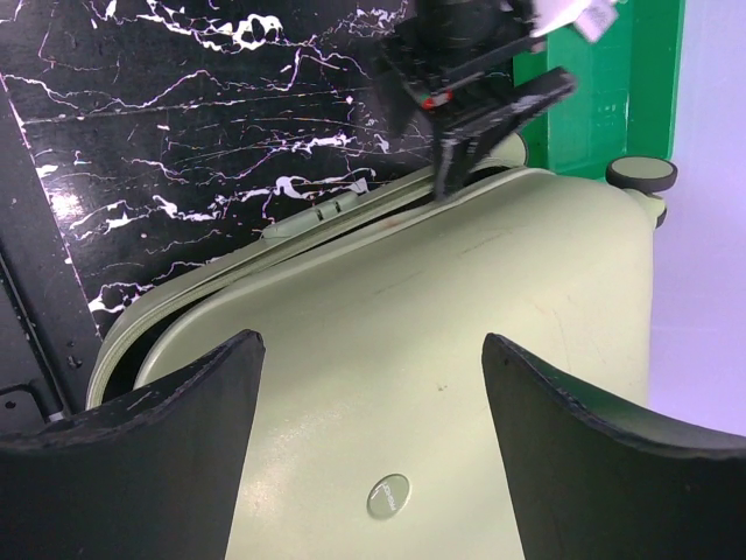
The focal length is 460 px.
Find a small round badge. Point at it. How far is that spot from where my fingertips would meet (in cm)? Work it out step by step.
Where the fingertips would meet: at (372, 344), depth ≈ 14.9 cm
Small round badge: at (387, 496), depth ≈ 25.8 cm
Forward = object depth - fingertip depth = 25.8 - 14.9 = 10.9 cm
Right of the fingertips ≈ 0.7 cm
Down from the fingertips ≈ 10.0 cm
Straight-line distance = √(forward² + right² + down²) = √(10.9² + 0.7² + 10.0²) = 14.8 cm
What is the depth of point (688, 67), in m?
0.572
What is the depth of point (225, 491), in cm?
11.1
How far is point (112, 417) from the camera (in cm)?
8.1
